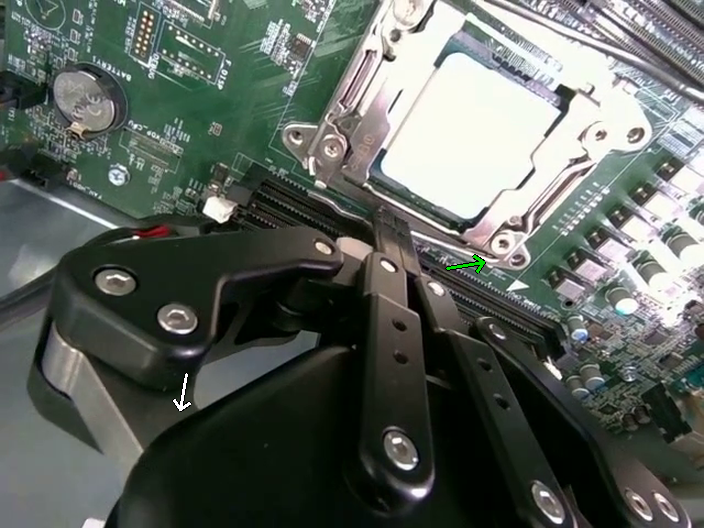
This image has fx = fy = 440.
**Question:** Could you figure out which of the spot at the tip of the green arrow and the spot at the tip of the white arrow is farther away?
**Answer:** spot at the tip of the green arrow

